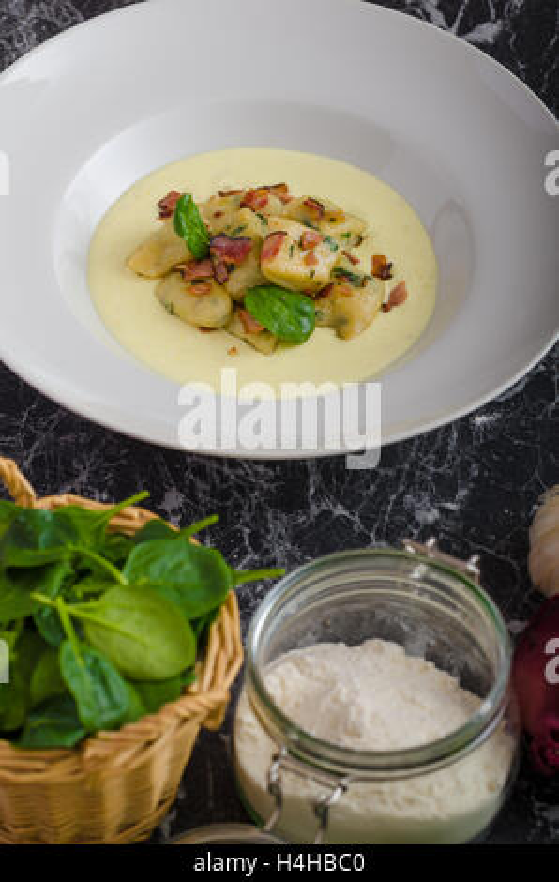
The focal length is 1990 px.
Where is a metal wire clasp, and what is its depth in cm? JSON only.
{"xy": [306, 774], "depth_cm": 73.3}
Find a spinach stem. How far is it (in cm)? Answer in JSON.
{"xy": [87, 618], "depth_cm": 71.2}
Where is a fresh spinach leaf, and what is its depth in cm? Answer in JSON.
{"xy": [137, 633], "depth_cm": 71.1}
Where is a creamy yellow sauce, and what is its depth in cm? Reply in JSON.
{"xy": [212, 348], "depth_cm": 98.5}
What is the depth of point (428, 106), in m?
1.082
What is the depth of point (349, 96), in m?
1.100
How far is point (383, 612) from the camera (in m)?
0.824
